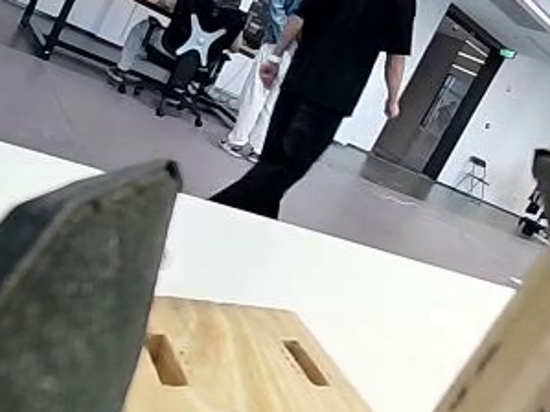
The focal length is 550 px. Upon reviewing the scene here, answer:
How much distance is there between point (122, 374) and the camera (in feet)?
0.272

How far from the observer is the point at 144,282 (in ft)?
0.291

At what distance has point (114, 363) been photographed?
8.1 centimetres

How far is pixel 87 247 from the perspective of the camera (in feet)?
0.235

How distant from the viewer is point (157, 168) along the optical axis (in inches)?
3.68

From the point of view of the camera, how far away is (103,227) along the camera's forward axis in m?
0.075

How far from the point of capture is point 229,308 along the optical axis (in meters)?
0.349

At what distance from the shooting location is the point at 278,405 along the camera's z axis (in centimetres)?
28.4
